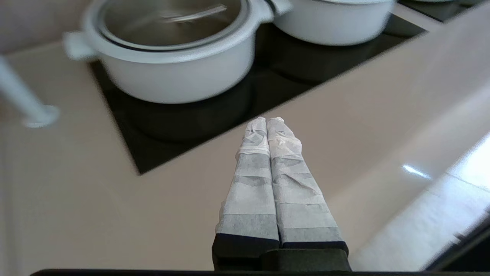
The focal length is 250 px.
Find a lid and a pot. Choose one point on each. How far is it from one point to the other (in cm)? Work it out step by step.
Lid: pixel (150, 25), depth ~ 61.0 cm
Pot: pixel (332, 22), depth ~ 57.2 cm
Offset across the image ~ 43.6 cm
Depth offset = 61.0 - 57.2 = 3.8 cm
Distance = sqrt(offset across the image**2 + depth offset**2) = sqrt(43.6**2 + 3.8**2) = 43.8 cm
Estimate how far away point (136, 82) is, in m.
0.441
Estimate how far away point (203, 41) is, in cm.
41.3
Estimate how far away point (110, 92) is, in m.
0.509
